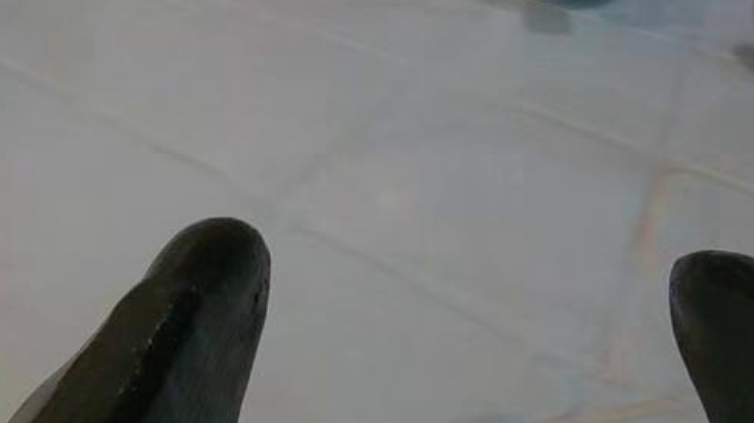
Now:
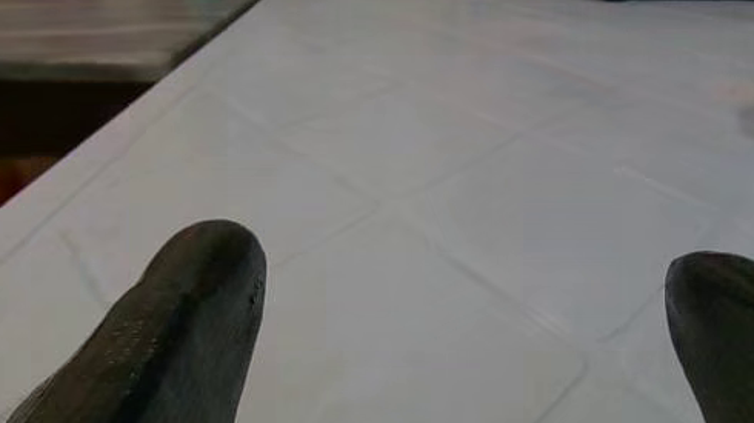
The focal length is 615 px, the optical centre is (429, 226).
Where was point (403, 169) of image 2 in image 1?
[123, 61]
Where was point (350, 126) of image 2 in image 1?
[66, 24]
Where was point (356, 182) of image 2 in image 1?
[70, 78]
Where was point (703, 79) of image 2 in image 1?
out of view
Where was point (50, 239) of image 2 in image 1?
out of view
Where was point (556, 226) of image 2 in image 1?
[271, 94]
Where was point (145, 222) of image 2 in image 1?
out of view
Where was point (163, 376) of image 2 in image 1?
on the gripper
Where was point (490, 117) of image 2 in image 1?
[219, 0]
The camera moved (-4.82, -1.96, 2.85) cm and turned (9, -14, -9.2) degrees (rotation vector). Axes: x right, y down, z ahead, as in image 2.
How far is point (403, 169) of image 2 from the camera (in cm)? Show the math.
Match in image 1: (123, 61)
Lens distortion: small
Corrected for the turn = (123, 61) rotated by (-9, 14, 9.2) degrees = (318, 140)
Disparity in x = 318 - 403 = -85 px
Pixels from centre = 318 - 429 = -111 px
Depth = (focal length · move right - pixels from centre · move ahead) / disparity = (615 · (-4.82) - (-111) · 2.85) / (-85) = (-2964.3 - (-316.35)) / (-85) = -2647.95 / (-85) = 31.2 cm
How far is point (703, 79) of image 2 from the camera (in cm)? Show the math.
Match in image 1: out of view, so can't triangulate
Depth ≈ 41.1 cm
